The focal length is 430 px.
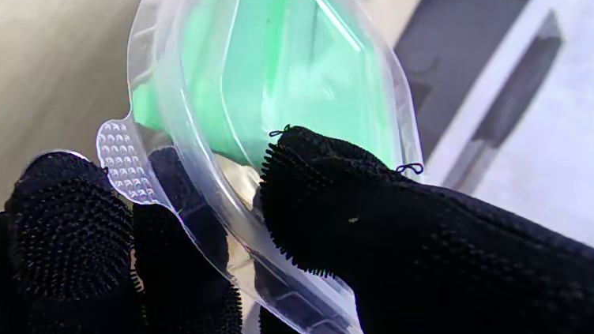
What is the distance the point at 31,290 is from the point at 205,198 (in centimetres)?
4.5

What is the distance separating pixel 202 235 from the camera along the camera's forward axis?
106 mm

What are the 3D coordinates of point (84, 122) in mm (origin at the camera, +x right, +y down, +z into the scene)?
(-98, -21, 189)

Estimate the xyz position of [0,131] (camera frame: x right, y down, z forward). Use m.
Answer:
(-0.114, -0.014, 0.154)

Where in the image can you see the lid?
(280, 61)

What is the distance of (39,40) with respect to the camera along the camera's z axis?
157 millimetres

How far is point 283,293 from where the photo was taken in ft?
0.363

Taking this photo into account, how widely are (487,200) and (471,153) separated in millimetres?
59

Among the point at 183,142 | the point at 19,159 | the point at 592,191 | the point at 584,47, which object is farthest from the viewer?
the point at 584,47

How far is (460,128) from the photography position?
558mm

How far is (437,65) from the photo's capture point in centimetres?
60.3

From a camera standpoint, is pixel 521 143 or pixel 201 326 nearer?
pixel 201 326

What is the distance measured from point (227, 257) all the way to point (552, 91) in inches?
21.44

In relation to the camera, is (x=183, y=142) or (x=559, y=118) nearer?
(x=183, y=142)

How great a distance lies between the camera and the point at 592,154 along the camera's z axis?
0.506 metres

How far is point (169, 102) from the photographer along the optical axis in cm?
10.6

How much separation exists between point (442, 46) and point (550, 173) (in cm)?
21.0

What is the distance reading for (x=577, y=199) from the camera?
0.490 metres
